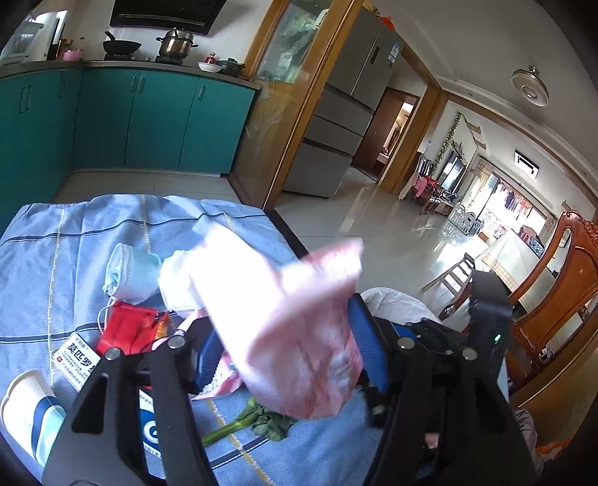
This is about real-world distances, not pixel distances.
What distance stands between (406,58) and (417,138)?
59.97 inches

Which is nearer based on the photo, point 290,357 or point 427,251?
point 290,357

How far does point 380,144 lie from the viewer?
15.016 feet

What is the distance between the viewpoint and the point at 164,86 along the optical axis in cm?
105.2

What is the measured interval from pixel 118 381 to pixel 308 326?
0.265ft

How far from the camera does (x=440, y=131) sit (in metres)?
3.502

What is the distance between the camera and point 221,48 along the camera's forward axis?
54.12 inches

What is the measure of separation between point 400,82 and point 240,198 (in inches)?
168.66

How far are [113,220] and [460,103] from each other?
4.786 m

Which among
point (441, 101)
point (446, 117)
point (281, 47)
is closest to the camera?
point (281, 47)

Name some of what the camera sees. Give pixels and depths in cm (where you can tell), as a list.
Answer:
- blue checked cloth (74,239)
- pink plastic wrapper (294,329): 9.3 cm

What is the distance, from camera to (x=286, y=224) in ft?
5.009

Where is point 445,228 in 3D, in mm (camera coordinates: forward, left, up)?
(3847, -3114, 236)

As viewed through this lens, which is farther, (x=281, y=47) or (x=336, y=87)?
(x=336, y=87)

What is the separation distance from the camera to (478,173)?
459.0cm

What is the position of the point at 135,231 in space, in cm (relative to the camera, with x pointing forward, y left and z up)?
(28.1, 22.7, 1.3)

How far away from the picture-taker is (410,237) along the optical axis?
95.43 inches

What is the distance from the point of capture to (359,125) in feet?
5.906
